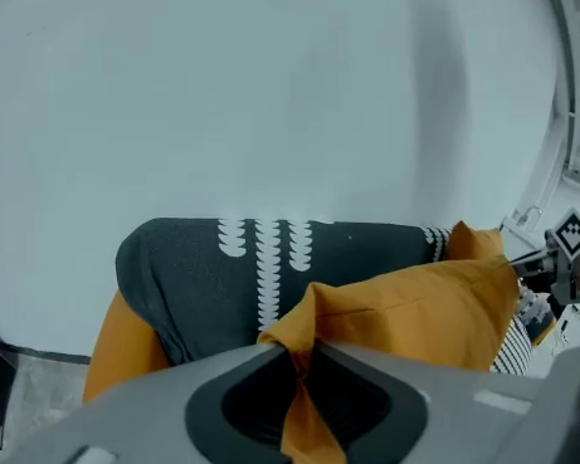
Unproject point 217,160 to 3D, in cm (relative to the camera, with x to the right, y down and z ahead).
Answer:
(-14.2, -14.0, 35.4)

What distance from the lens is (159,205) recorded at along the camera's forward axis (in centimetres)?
34.0

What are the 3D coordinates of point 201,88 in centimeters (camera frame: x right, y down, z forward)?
(-16.0, -25.9, 29.0)

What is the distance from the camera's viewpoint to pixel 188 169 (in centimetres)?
33.8

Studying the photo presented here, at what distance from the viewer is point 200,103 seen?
30.0 centimetres

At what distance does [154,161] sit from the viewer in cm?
30.7

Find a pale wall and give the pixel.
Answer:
[284, 83]

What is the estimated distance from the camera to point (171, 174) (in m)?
0.33

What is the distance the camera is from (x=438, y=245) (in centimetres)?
45.9

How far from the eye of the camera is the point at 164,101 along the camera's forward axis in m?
0.28

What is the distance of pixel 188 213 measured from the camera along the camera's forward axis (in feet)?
1.21
